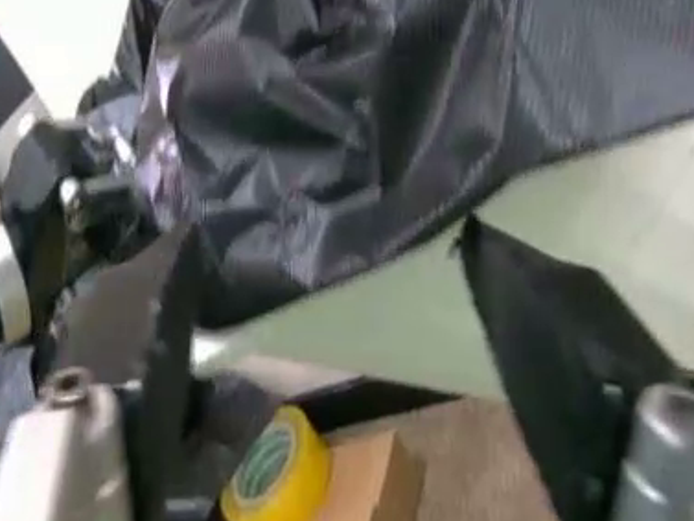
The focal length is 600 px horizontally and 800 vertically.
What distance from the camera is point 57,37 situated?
61.8 cm

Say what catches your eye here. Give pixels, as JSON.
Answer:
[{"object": "yellow tape roll", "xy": [278, 475]}, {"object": "trash bin", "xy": [422, 67]}, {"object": "garbage bag", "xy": [459, 13]}]

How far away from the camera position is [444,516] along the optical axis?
618 millimetres

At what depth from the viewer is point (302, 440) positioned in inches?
25.09

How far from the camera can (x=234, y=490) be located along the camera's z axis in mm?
647

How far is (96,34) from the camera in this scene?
60.1 cm
